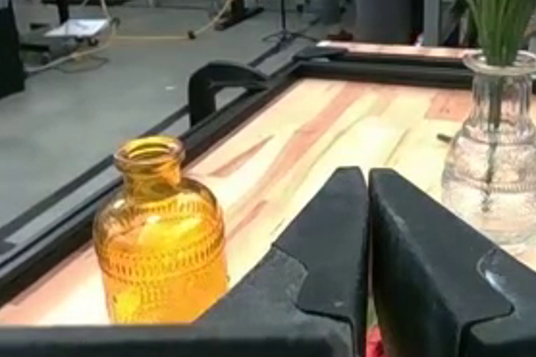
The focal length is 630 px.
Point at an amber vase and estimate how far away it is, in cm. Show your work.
Position in the image: (160, 255)
Edge pixels: (95, 230), (224, 230)
Size in the image = 224 - 95 = 129 px
True size ≈ 6.2 cm
Depth = focal length · true size / size in the image = 630 · 6.2 / 129 = 30.3 cm
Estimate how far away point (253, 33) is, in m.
4.524
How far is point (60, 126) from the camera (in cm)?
302.3
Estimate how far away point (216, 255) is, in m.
0.308
